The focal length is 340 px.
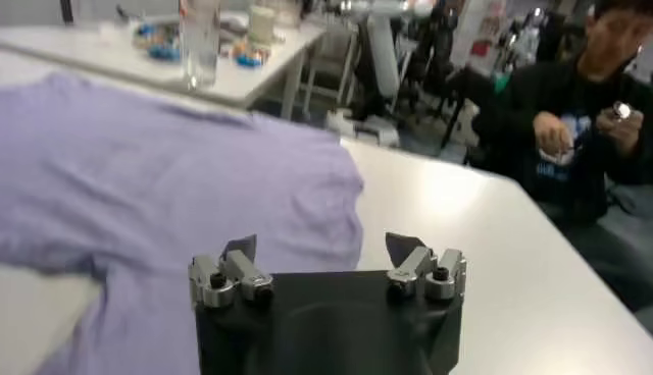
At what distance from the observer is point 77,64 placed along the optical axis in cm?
67.9

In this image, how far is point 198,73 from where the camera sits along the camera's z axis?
2.342ft
